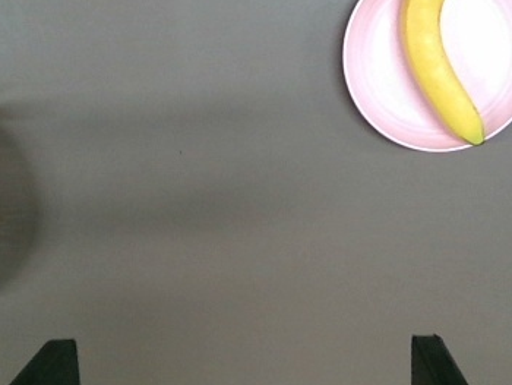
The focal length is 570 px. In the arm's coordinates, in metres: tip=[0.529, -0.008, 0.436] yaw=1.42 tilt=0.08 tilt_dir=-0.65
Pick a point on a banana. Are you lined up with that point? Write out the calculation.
Banana: pixel (433, 72)
Where the gripper would land: (284, 119)
Offset right in the image ≈ 0.143 m
Offset up in the image ≈ 0.050 m
Image right, in the arm's axes = (cos(yaw), sin(yaw)) = (cos(1.42), sin(1.42)) = (0.150, 0.989)
Image up, in the arm's axes = (-sin(yaw), cos(yaw)) = (-0.989, 0.150)
Move = offset right * image right + offset up * image up = 0.143 * (0.150, 0.989) + 0.050 * (-0.989, 0.150) = (-0.028, 0.149) m
Goal = tip + move = (0.529, -0.008) + (-0.028, 0.149) = (0.501, 0.141) m
Distance to move = sqrt((-0.028)^2 + 0.149^2) = 0.152 m
Lined up (within 0.02 m)? 0.152 >= 0.02, so no
